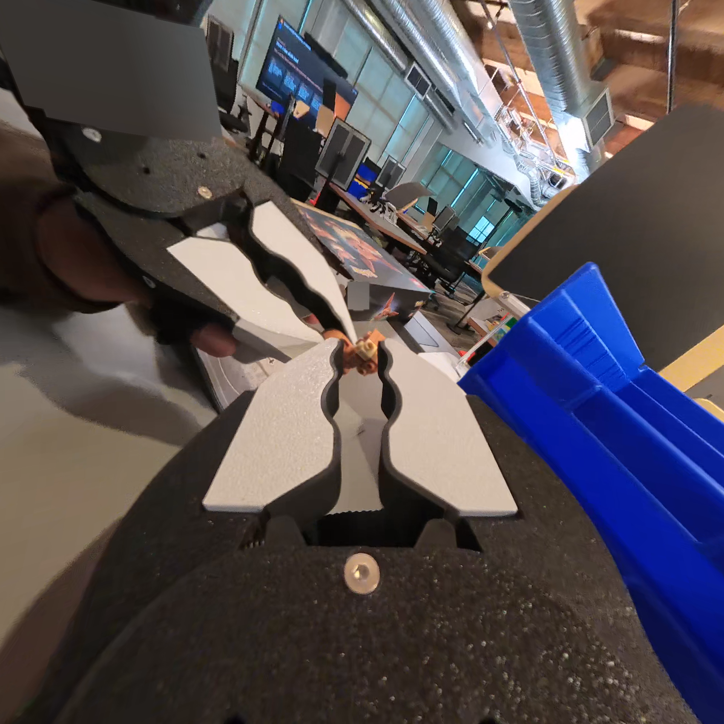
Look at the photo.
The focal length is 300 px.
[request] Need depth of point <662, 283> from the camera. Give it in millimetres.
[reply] 440
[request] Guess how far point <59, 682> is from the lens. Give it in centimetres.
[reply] 4.1
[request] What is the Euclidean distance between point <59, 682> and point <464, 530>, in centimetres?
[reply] 6.6
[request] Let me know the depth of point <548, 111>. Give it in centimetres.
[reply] 476.2
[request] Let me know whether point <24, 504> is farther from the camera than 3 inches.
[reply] yes
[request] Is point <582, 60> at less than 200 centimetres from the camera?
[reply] no
